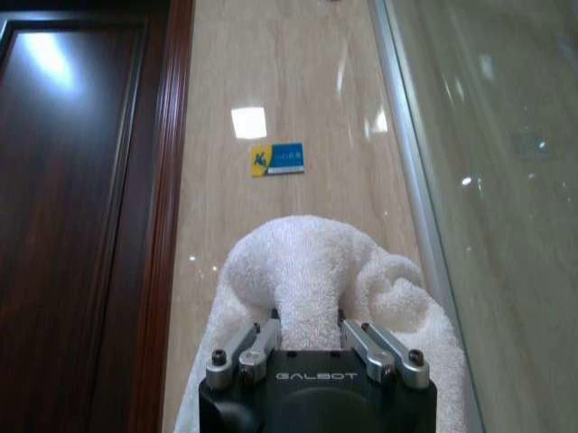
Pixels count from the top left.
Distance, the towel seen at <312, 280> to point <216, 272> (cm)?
50
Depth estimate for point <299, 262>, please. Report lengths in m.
0.20
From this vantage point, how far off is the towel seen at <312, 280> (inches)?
7
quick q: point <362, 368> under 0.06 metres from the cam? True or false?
False
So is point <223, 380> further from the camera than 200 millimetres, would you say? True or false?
False
